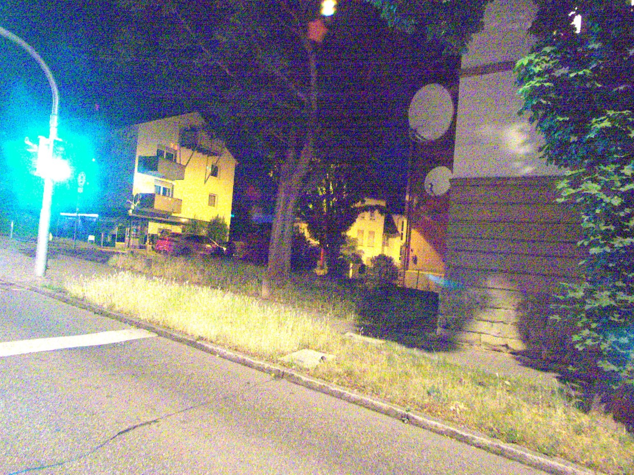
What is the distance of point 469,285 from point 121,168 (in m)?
29.5

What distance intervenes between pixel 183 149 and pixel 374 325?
29.1m

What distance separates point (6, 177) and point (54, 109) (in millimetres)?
39854

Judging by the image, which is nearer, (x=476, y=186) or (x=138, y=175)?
(x=476, y=186)

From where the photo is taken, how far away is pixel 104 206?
100 feet

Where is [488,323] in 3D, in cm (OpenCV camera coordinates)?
(299, 146, 687)

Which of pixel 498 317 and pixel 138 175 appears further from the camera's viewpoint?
pixel 138 175

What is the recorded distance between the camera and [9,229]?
78.4ft

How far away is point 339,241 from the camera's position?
22252 millimetres

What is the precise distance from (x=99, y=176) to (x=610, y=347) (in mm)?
34655

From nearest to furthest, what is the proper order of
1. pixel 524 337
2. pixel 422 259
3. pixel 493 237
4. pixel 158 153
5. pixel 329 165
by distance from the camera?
pixel 524 337 < pixel 493 237 < pixel 329 165 < pixel 422 259 < pixel 158 153

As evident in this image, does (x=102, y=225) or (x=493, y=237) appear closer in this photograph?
(x=493, y=237)

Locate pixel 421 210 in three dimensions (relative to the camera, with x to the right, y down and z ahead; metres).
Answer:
(5.76, -1.44, 21.93)

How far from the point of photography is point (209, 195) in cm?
3581

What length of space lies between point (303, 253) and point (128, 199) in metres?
15.7

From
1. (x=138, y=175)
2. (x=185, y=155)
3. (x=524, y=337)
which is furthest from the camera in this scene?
(x=185, y=155)

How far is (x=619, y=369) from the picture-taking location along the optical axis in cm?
373

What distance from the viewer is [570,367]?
629cm

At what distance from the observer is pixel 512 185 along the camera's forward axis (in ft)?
22.8

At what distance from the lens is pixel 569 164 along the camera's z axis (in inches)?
168

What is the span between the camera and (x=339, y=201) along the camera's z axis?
2358cm

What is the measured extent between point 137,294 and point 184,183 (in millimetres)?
27546

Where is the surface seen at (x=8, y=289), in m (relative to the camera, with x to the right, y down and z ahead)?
(-6.01, 0.98, 7.45)
